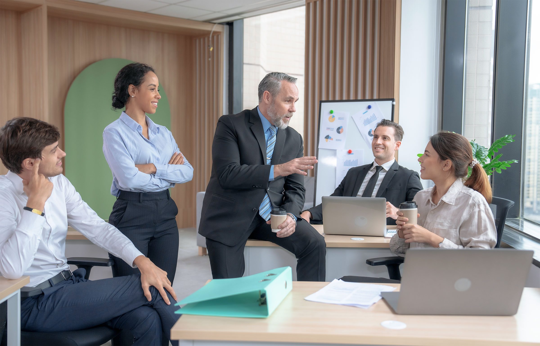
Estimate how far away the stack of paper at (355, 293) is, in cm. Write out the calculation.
Edges: (304, 299), (394, 288)
Physical span ≈ 29.1 cm
Span in pixels = √((394 − 304)² + (299 − 288)²) = 91 px
Focal length ≈ 450 px
Distance = focal length × physical span ÷ span in pixels = 450 × 29.1 ÷ 91 = 143.9 cm
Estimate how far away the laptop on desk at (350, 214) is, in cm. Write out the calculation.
Edges: (322, 214), (386, 216)
Physical span ≈ 36.1 cm
Span in pixels = √((386 − 322)² + (216 − 214)²) = 64 px
Distance = focal length × physical span ÷ span in pixels = 450 × 36.1 ÷ 64 = 253.8 cm
